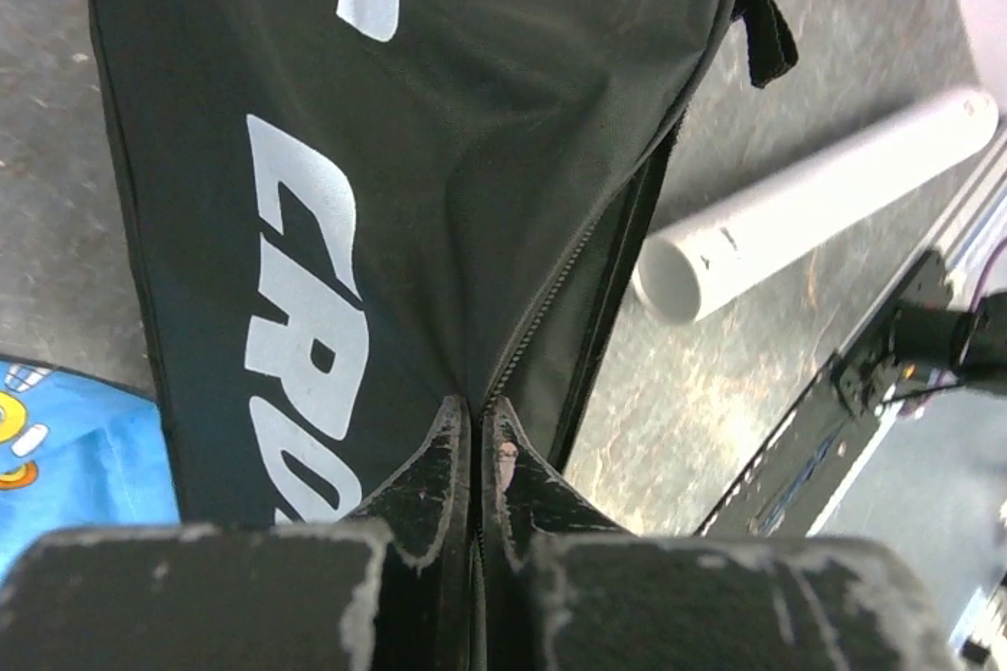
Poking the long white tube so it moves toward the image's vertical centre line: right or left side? right
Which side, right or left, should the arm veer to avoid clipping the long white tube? left
